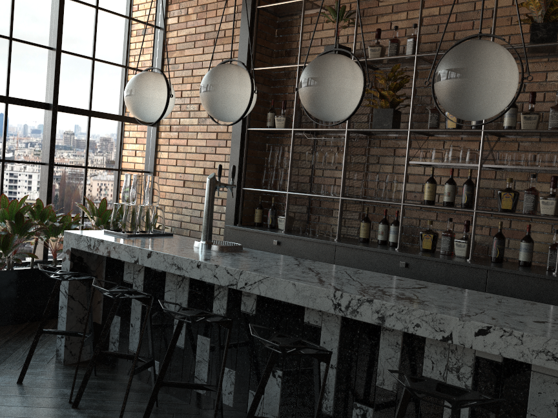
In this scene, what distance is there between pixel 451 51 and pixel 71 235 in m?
2.64

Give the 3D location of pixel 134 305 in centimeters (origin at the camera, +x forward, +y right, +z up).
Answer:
(368, -94, -62)

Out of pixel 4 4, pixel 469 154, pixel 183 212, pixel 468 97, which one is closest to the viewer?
pixel 468 97

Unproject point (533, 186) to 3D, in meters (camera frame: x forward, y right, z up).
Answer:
(4.00, 1.76, 0.15)

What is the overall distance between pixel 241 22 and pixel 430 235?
2716 millimetres

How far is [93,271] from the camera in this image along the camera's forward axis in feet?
12.9

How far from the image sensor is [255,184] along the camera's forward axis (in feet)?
18.7

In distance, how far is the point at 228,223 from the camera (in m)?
5.54

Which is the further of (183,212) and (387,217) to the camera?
(183,212)

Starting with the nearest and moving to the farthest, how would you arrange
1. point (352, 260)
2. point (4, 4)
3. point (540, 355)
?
point (540, 355), point (352, 260), point (4, 4)

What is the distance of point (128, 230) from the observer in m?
3.84

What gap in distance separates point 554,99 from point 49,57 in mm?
4296

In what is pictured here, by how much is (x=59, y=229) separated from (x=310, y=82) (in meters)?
3.12

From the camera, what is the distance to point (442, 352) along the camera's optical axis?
2387 millimetres

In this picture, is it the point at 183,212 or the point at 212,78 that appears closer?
the point at 212,78

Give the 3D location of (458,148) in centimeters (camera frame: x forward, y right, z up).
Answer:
(430, 134, 45)

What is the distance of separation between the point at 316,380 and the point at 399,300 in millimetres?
504

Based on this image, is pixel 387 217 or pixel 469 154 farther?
pixel 387 217

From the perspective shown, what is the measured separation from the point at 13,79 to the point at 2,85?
119 mm

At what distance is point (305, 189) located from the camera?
537 centimetres

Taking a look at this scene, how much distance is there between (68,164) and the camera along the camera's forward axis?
5.52m

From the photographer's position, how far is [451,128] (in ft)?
14.2

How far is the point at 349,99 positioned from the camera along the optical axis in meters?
2.79
